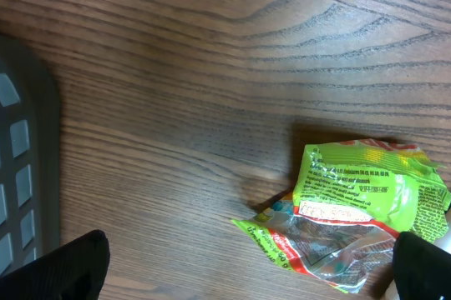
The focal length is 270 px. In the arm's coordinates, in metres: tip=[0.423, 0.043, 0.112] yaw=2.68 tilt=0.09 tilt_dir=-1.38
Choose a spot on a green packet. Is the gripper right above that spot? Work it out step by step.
Green packet: at (372, 194)
Spot straight below the gripper: (254, 135)
Error right in the picture ≈ 0.072 m
Error up in the picture ≈ -0.016 m
Picture right, in the arm's axes = (cos(yaw), sin(yaw)) = (cos(2.68), sin(2.68)) = (-0.895, 0.445)
Picture up, in the arm's axes = (-sin(yaw), cos(yaw)) = (-0.445, -0.895)
Move = error right * picture right + error up * picture up = 0.072 * (-0.895, 0.445) + (-0.016) * (-0.445, -0.895) = (-0.057, 0.046) m
Goal = tip + move = (0.423, 0.043) + (-0.057, 0.046) = (0.366, 0.089) m
Length of the move = sqrt((-0.057)^2 + 0.046^2) = 0.073 m
Lined up (within 0.02 m)? 0.073 >= 0.02, so no
